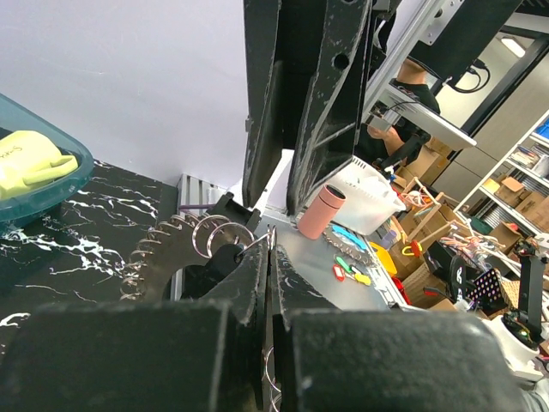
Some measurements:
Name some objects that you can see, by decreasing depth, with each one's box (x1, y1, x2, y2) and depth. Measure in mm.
cardboard box: [495, 177, 526, 208], 3630 mm
cardboard box: [489, 222, 522, 255], 3497 mm
cardboard box: [516, 191, 546, 219], 3402 mm
yellow plastic object: [369, 242, 397, 276], 2655 mm
white plastic basket: [327, 156, 406, 235], 963 mm
yellow plastic object: [354, 273, 371, 286], 819 mm
red clip: [333, 264, 346, 282], 782 mm
yellow plastic object: [0, 130, 78, 200], 458 mm

